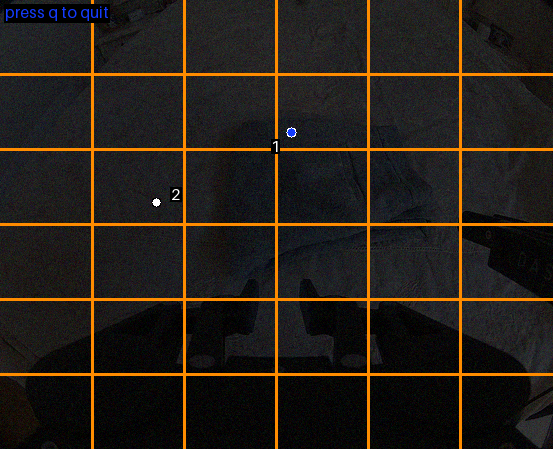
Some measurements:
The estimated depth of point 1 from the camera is 0.39 m.
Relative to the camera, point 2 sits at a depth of 0.38 m.
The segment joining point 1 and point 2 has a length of 0.25 m.
